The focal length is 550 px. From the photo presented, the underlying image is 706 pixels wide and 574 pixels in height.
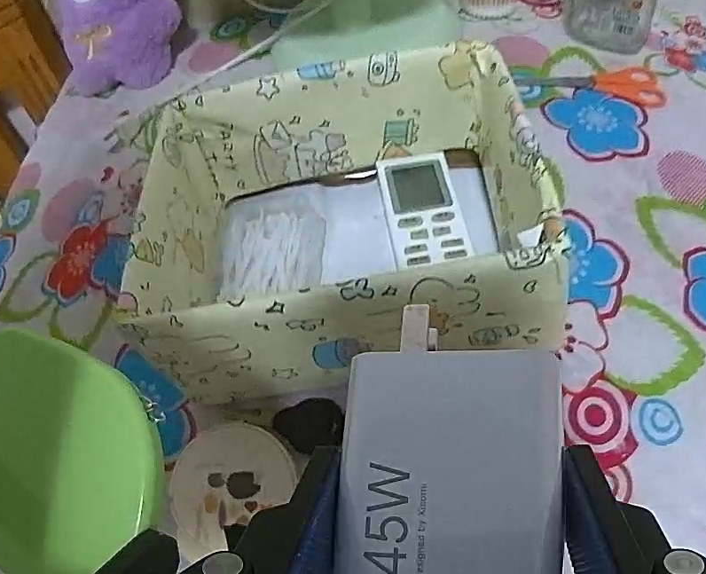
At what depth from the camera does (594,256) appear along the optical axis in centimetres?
30.7

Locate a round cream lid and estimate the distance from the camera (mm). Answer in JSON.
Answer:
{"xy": [231, 488], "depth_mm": 265}

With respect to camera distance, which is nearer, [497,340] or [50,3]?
[497,340]

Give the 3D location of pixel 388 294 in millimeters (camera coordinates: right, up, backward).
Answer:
(13, -3, -210)

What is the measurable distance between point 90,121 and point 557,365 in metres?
0.52

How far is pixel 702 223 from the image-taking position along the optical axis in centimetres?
30.6

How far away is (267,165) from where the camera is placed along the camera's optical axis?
33.6cm

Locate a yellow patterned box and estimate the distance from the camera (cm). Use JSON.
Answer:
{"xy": [360, 328], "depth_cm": 22.9}

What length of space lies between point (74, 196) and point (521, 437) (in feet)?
1.44

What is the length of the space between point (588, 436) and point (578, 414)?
13 millimetres

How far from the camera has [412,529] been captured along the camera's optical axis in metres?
0.10

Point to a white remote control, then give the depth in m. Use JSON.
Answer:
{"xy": [435, 213], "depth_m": 0.308}

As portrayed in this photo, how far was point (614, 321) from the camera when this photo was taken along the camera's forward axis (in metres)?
0.28

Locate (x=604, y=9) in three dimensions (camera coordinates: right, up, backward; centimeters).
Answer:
(19.8, 23.8, -38.0)

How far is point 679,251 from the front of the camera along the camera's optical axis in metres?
0.30

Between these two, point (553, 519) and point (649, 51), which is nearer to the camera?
point (553, 519)

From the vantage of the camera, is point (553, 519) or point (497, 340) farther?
point (497, 340)

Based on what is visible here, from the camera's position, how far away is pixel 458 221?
11.98 inches

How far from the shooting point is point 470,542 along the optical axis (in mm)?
91
